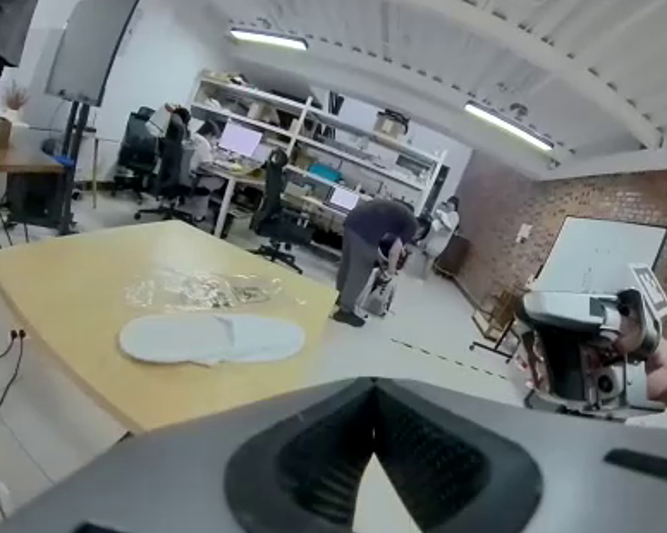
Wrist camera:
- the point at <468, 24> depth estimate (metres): 1.536
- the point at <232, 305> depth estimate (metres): 0.522
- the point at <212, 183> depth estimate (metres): 2.694
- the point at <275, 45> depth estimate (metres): 3.544
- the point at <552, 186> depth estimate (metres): 2.951
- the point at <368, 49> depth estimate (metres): 2.895
